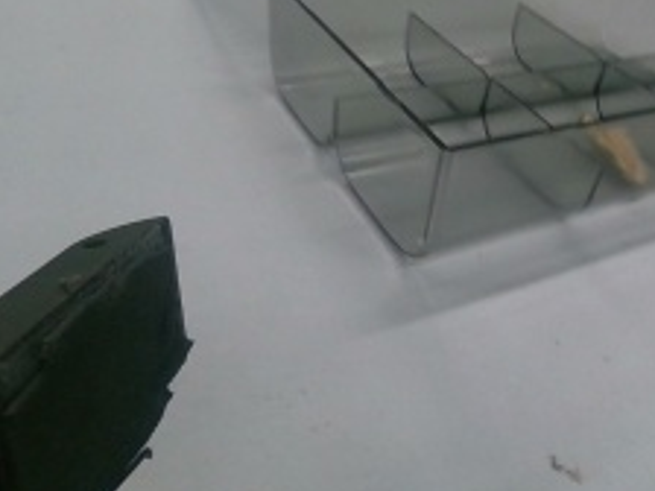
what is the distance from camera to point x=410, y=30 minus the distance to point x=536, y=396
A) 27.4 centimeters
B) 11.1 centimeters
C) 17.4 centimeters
B
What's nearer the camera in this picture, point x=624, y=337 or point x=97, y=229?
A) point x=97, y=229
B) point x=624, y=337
B
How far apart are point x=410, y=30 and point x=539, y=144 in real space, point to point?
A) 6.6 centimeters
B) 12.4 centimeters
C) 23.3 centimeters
B
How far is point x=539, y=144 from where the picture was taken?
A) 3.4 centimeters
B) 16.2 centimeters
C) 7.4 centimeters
B
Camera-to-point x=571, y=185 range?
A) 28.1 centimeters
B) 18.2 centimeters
B
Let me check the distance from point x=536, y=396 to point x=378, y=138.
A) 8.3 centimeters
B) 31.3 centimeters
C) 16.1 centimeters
A
